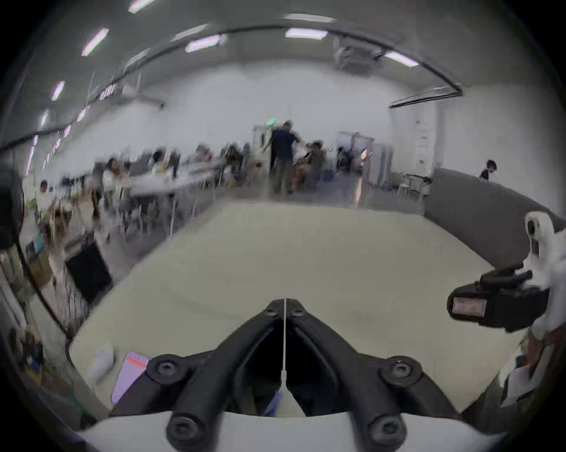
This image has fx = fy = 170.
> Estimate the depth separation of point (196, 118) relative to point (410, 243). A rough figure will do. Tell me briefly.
Looks like 5023 mm.
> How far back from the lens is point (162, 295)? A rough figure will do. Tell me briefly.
Close to 428 mm.
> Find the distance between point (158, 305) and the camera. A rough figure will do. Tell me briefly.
Estimated at 386 mm.
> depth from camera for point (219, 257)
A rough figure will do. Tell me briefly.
I'd estimate 659 mm.
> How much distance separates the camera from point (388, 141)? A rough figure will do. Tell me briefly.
Somewhere near 6018 mm.
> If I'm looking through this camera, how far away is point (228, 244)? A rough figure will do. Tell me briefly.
760 mm, roughly.
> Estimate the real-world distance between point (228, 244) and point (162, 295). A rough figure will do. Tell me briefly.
I'd say 387 mm.
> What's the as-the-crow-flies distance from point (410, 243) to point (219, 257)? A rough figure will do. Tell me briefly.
roughly 1015 mm
